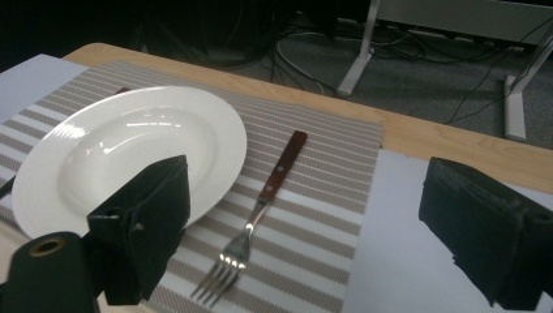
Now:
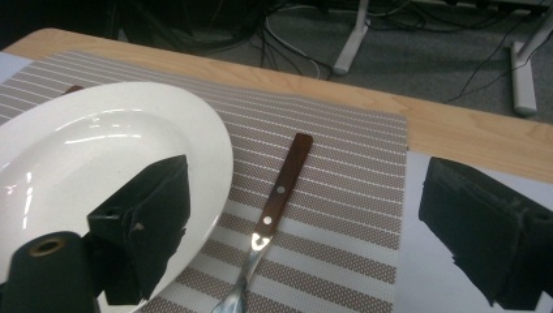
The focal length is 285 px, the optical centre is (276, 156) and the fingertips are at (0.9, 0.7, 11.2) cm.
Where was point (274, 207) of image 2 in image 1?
[274, 180]
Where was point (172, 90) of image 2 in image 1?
[204, 94]
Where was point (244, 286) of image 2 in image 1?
[249, 231]
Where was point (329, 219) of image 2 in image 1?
[314, 191]
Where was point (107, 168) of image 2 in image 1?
[153, 148]
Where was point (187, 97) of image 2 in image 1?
[216, 100]
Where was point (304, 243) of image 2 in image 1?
[295, 206]
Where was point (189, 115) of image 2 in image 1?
[216, 113]
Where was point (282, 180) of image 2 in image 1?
[281, 163]
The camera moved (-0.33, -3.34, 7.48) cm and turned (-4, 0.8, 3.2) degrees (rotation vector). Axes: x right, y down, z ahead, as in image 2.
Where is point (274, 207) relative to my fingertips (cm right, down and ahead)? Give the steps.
Match in image 1: (274, 180)
Lens distortion: small
Corrected for the turn = (274, 180) rotated by (4, -0.8, -3.2) degrees = (271, 160)
Parallax in y = 160 - 207 = -47 px
Pixels from centre = 160 - 156 = 4 px
Depth = (focal length * move down - pixels from centre * move ahead) / parallax = (285 * (-3.34) - 4 * 7.48) / (-47) = (-951.9 - 29.92) / (-47) = -981.82 / (-47) = 20.9 cm
Right of the camera = (x - centre x) * depth / focal length = (274 - 276) * 20.9 / 285 = -0.1 cm
Down from the camera = (y - centre y) * depth / focal length = (207 - 156) * 20.9 / 285 = 3.7 cm
From the fingertips = (right, down, depth) - fingertips = (-0.1, 3.7, 20.9) - (0.9, 0.7, 11.2) = (-1.0, 3.0, 9.7) cm
Between the fingers? no
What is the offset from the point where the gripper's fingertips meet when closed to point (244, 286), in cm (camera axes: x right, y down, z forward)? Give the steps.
Match in image 1: (249, 231)
Lens distortion: small
Corrected for the turn = (249, 231) rotated by (4, -0.8, -3.2) degrees = (249, 212)
Parallax in y = 212 - 286 = -74 px
Pixels from centre = 212 - 156 = 56 px
Depth = (focal length * move down - pixels from centre * move ahead) / parallax = (285 * (-3.34) - 56 * 7.48) / (-74) = (-951.9 - 418.88) / (-74) = -1370.78 / (-74) = 18.5 cm
Right of the camera = (x - centre x) * depth / focal length = (244 - 276) * 18.5 / 285 = -2.1 cm
Down from the camera = (y - centre y) * depth / focal length = (286 - 156) * 18.5 / 285 = 8.4 cm
From the fingertips = (right, down, depth) - fingertips = (-2.1, 8.4, 18.5) - (0.9, 0.7, 11.2) = (-3.0, 7.7, 7.3) cm
Between the fingers? no
